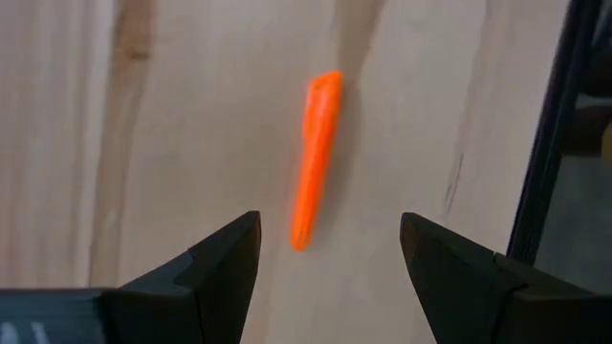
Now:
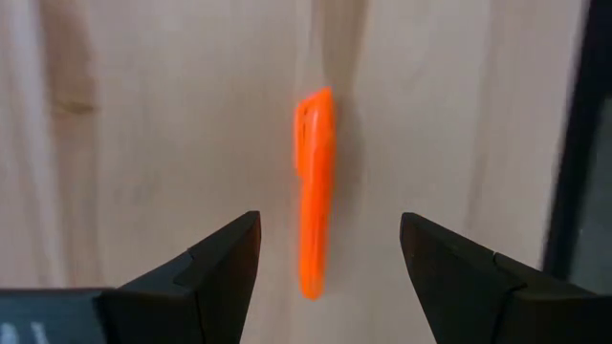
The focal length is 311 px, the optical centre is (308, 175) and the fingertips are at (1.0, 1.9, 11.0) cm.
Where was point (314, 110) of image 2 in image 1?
[324, 89]
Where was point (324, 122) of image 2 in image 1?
[331, 104]
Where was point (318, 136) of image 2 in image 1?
[324, 116]
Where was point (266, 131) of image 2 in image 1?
[282, 98]
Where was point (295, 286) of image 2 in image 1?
[286, 238]
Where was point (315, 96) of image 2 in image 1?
[327, 76]
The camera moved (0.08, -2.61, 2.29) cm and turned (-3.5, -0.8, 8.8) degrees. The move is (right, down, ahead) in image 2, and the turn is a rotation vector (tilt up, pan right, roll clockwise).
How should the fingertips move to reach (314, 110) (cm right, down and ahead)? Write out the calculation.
Same point in image 1: (324, 89)
Lens distortion: small
With the camera's turn undone = (324, 89) rotated by (3.5, 0.8, -8.8) degrees = (314, 66)
Parallax in y = 66 - 110 = -44 px
Pixels from centre = 66 - 175 = -109 px
Depth = (focal length * move down - pixels from centre * move ahead) / parallax = (311 * (-2.61) - (-109) * 2.29) / (-44) = (-811.71 - (-249.61)) / (-44) = -562.1 / (-44) = 12.8 cm
Right of the camera = (x - centre x) * depth / focal length = (314 - 308) * 12.8 / 311 = 0.2 cm
Down from the camera = (y - centre y) * depth / focal length = (110 - 175) * 12.8 / 311 = -2.7 cm
From the fingertips = (right, down, depth) - fingertips = (0.2, -2.7, 12.8) - (1.0, 1.9, 11.0) = (-0.8, -4.6, 1.8) cm
Is that point where the fingertips would close? no
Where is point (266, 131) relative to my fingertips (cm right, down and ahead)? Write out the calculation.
Same point in image 1: (282, 98)
Lens distortion: small
With the camera's turn undone = (282, 98) rotated by (3.5, 0.8, -8.8) degrees = (273, 82)
Parallax in y = 82 - 131 = -49 px
Pixels from centre = 82 - 175 = -93 px
Depth = (focal length * move down - pixels from centre * move ahead) / parallax = (311 * (-2.61) - (-93) * 2.29) / (-49) = (-811.71 - (-212.97)) / (-49) = -598.74 / (-49) = 12.2 cm
Right of the camera = (x - centre x) * depth / focal length = (266 - 308) * 12.2 / 311 = -1.6 cm
Down from the camera = (y - centre y) * depth / focal length = (131 - 175) * 12.2 / 311 = -1.7 cm
From the fingertips = (right, down, depth) - fingertips = (-1.6, -1.7, 12.2) - (1.0, 1.9, 11.0) = (-2.6, -3.6, 1.2) cm
Is that point where the fingertips would close? no
